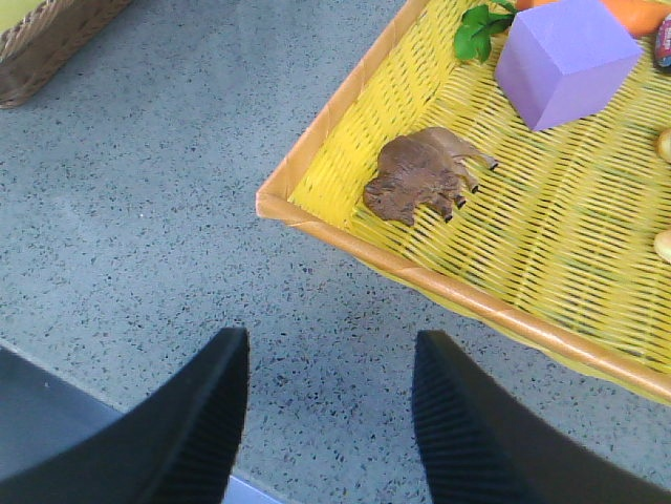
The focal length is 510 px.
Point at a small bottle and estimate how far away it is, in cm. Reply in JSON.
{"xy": [663, 42], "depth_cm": 39.7}
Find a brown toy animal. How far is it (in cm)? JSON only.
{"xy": [420, 165], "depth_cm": 31.5}
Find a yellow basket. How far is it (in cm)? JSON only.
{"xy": [546, 257], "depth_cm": 31.5}
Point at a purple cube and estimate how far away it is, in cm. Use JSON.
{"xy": [569, 55], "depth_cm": 33.1}
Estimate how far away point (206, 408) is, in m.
0.080
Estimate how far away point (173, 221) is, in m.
0.334
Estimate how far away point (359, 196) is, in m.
0.321
